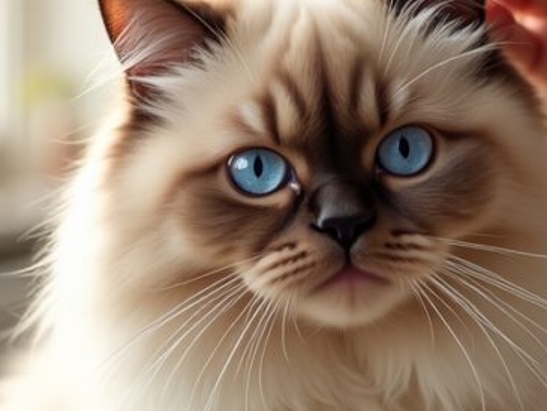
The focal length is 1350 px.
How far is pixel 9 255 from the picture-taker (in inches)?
129

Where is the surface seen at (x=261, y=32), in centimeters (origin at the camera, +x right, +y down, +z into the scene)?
(-1, -16, 123)

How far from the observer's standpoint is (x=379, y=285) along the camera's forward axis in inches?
44.0

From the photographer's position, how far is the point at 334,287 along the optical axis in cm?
111

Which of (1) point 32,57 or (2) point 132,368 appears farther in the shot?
(1) point 32,57

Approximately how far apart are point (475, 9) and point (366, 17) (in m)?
0.10

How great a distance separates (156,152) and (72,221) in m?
0.13

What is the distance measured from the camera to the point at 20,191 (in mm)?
3604

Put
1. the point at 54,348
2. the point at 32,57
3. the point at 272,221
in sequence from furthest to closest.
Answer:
the point at 32,57
the point at 54,348
the point at 272,221

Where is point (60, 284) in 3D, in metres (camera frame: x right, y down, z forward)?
(-0.20, 0.08, 1.29)

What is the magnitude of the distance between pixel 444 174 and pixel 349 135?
9 centimetres

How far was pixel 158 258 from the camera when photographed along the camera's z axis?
1188 millimetres

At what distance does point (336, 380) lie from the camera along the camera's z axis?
3.90 ft

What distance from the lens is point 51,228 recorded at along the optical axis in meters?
1.41

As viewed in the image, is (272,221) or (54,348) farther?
(54,348)

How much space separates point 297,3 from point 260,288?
284 mm

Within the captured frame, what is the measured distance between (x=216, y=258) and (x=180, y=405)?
13 cm

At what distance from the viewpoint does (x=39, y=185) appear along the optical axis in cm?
360

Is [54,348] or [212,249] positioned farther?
[54,348]

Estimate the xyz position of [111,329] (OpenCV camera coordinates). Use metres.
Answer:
(-0.15, 0.11, 1.21)

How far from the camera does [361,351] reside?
119cm

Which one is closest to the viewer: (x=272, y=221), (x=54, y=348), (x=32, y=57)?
(x=272, y=221)

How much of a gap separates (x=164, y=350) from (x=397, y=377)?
207 mm
